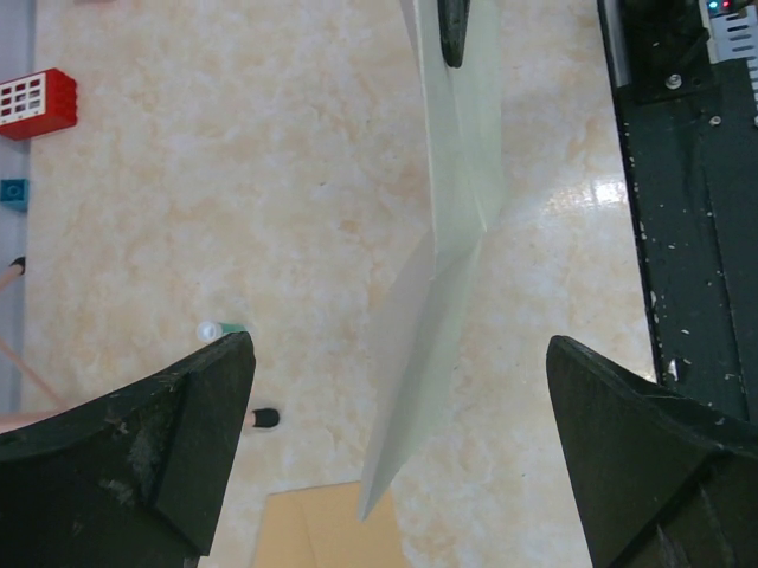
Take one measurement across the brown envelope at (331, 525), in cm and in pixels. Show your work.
Actual size ≈ 13.8 cm
Opposite edges: (262, 525), (396, 525)
Size in pixels = 396 − 262 = 134 px
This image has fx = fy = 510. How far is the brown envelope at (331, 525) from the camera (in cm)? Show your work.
Depth = focal length × actual size / size in pixels = 510 × 13.8 / 134 = 52.5 cm
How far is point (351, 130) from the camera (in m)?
0.557
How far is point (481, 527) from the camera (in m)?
0.471
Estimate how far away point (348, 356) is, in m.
0.522
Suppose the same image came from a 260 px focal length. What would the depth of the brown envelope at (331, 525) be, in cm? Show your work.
Depth = focal length × actual size / size in pixels = 260 × 13.8 / 134 = 26.8 cm
